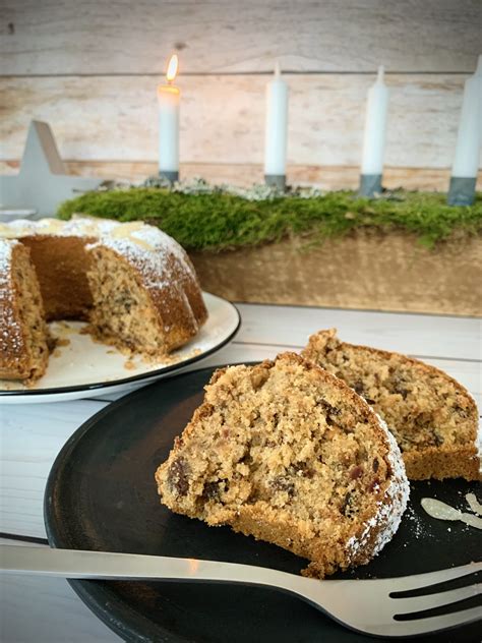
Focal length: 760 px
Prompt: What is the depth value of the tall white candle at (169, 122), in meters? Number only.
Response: 0.668

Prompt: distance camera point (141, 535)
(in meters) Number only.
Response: 0.328

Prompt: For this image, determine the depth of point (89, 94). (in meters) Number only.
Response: 0.806

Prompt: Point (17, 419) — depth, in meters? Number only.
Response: 0.420

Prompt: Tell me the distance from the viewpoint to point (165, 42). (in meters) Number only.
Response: 0.763

